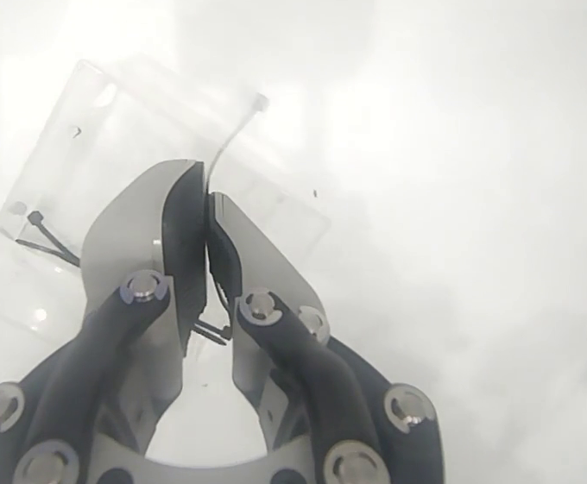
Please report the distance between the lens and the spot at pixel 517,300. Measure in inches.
9.1 inches
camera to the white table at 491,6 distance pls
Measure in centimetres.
16.6 centimetres
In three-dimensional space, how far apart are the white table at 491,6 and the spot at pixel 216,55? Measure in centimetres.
10.8 centimetres
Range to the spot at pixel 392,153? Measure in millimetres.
183 millimetres
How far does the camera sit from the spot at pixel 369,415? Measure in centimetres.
7.5 centimetres
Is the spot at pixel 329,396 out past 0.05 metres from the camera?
yep
